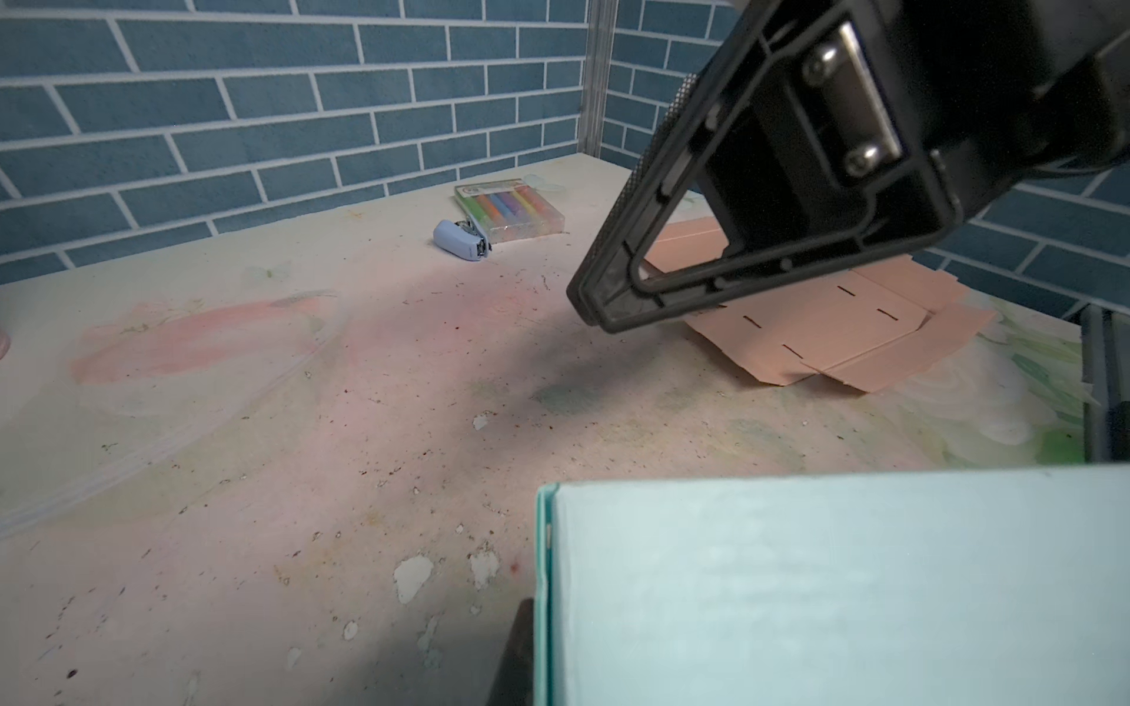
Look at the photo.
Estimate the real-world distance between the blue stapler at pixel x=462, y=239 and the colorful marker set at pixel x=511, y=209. About 0.107 m
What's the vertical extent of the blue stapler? About 0.026 m
